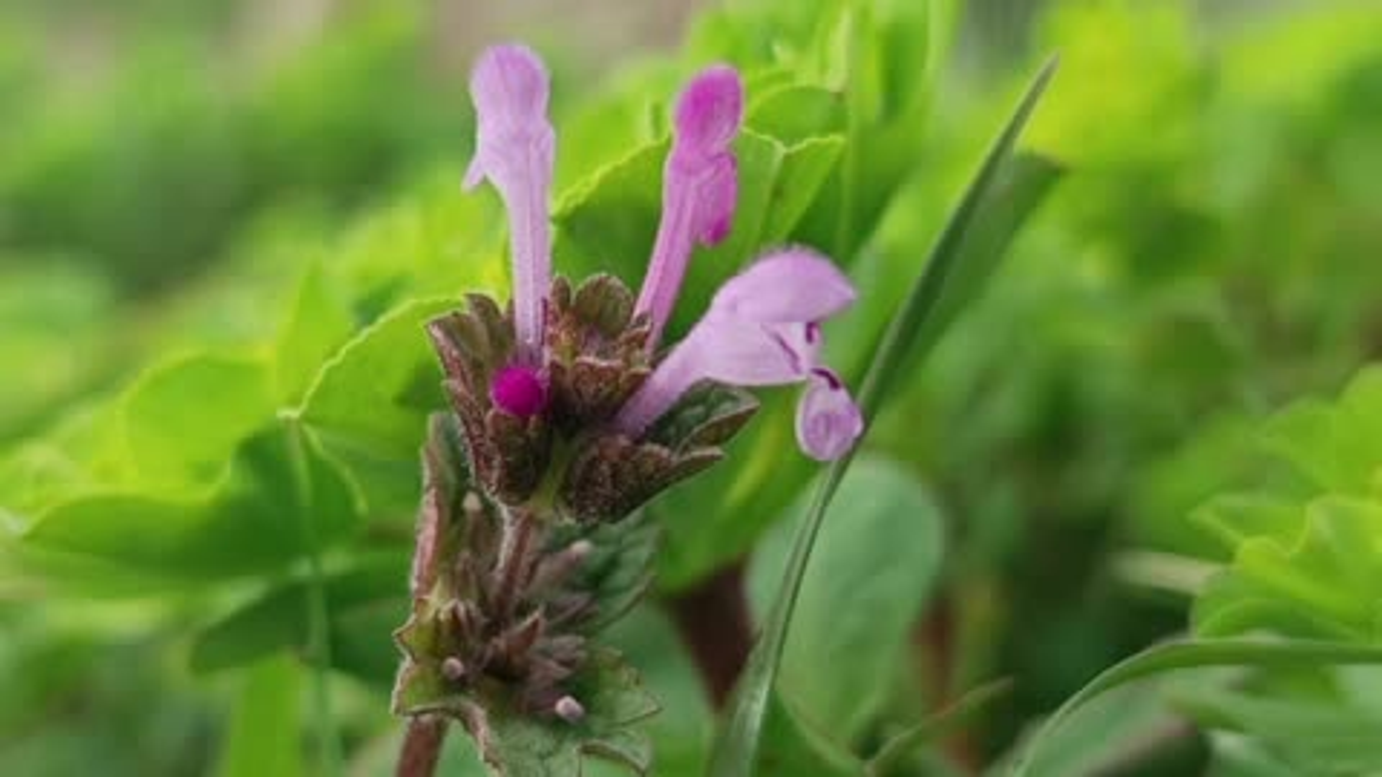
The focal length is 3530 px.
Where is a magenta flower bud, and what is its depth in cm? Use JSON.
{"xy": [516, 174], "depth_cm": 16.2}
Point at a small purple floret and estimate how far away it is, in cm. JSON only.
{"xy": [764, 349], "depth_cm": 15.6}
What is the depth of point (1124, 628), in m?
0.25
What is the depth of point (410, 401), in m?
0.17
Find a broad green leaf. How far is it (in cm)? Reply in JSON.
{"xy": [200, 525], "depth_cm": 18.9}
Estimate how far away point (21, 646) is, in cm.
25.4
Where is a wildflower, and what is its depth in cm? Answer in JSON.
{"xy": [585, 410], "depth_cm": 15.7}
